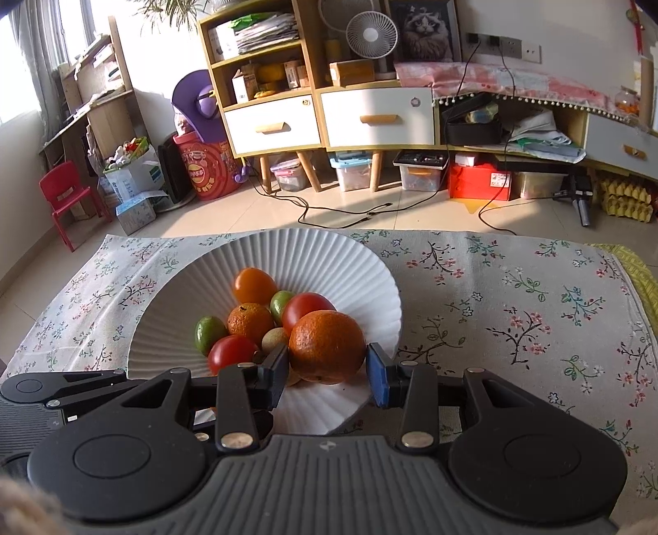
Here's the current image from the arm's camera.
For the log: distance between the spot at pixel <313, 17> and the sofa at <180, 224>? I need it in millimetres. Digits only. Not in the image
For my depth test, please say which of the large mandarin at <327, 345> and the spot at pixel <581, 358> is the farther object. spot at pixel <581, 358>
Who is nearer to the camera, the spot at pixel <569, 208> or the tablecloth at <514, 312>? tablecloth at <514, 312>
